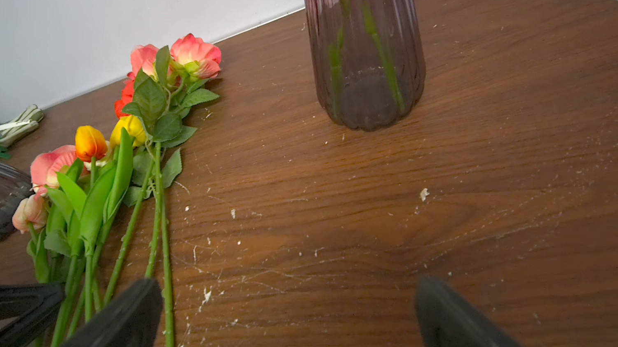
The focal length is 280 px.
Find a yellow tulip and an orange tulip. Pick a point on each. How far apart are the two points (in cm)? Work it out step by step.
Yellow tulip: at (130, 122), depth ~ 36.4 cm
Orange tulip: at (91, 143), depth ~ 35.2 cm
Gap across the image ~ 4.9 cm
Depth gap = 36.4 - 35.2 = 1.2 cm
Distance = sqrt(gap across the image**2 + depth gap**2) = sqrt(4.9**2 + 1.2**2) = 5.0 cm
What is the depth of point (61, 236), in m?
0.30
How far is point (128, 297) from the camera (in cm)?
8.3
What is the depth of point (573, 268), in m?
0.16
